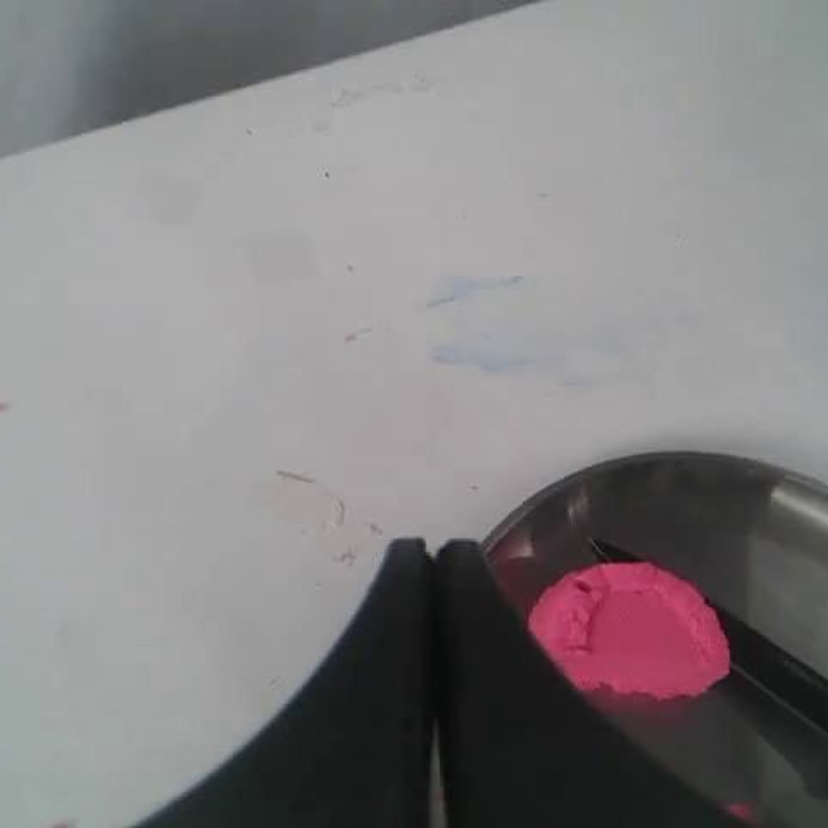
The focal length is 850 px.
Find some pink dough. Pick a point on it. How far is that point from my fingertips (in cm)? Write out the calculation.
Where the fingertips would meet: pixel (435, 602), depth ≈ 12.0 cm
Pink dough: pixel (627, 628), depth ≈ 30.3 cm
Forward = object depth - fingertip depth = 30.3 - 12.0 = 18.3 cm
Right of the fingertips ≈ 7.0 cm
Down from the fingertips ≈ 5.8 cm
Distance = sqrt(forward^2 + right^2 + down^2) = sqrt(18.3^2 + 7.0^2 + 5.8^2) = 20.4 cm
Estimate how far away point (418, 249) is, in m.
0.429
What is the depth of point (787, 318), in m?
0.447
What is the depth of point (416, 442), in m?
0.365
